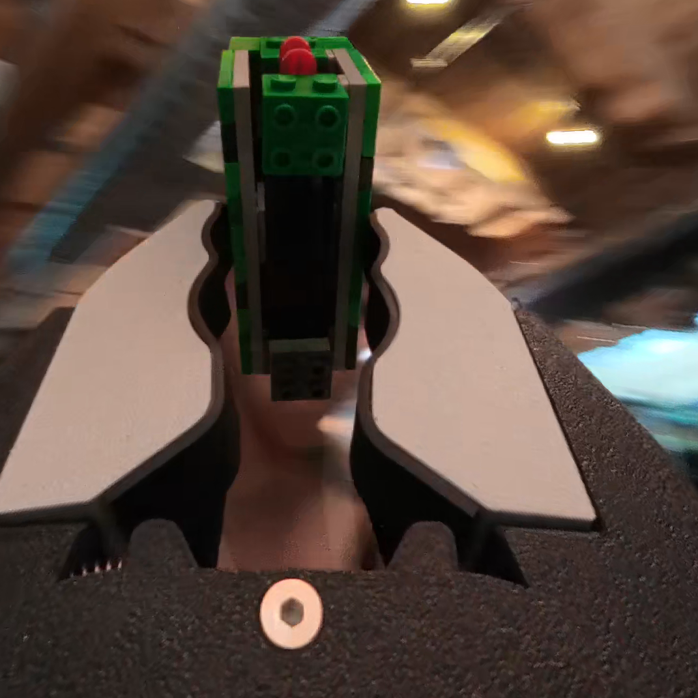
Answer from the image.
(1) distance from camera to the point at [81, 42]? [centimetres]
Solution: 192.6 centimetres
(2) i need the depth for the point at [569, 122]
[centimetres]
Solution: 411.2 centimetres
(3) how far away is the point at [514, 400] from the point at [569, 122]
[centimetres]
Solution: 475.4 centimetres
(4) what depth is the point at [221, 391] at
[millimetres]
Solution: 77 millimetres
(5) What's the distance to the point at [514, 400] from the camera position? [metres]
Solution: 0.082 metres
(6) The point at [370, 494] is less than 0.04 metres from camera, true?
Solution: no
